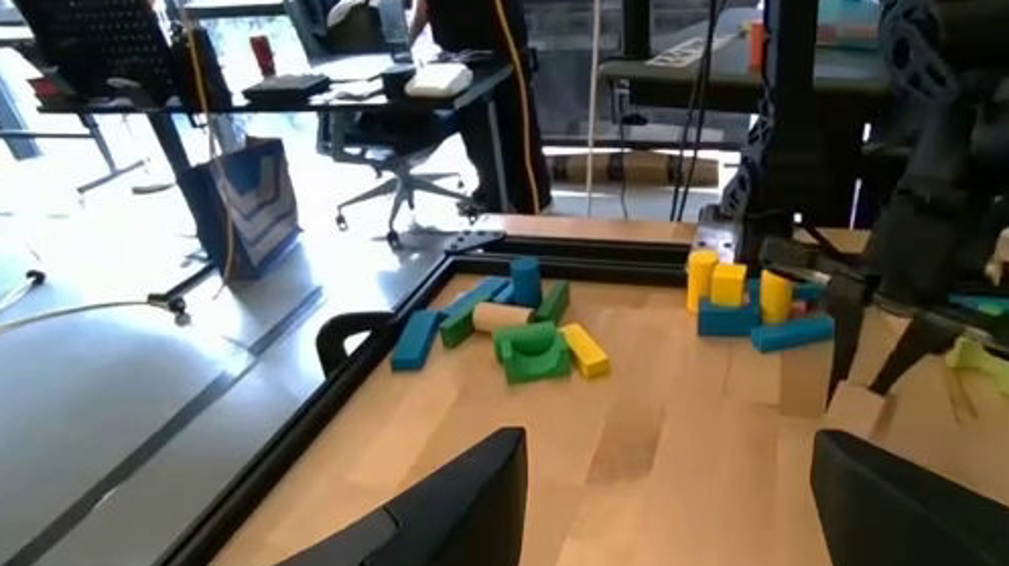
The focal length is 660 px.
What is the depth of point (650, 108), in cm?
107.6
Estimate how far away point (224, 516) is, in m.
0.47
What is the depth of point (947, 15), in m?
0.38
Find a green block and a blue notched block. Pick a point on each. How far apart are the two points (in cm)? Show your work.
Green block: at (536, 366), depth ≈ 60.4 cm
Blue notched block: at (411, 354), depth ≈ 63.0 cm
Gap across the image ≈ 12.4 cm
Depth gap = 63.0 - 60.4 = 2.6 cm
Total distance = sqrt(gap across the image^2 + depth gap^2) = sqrt(12.4^2 + 2.6^2) = 12.7 cm
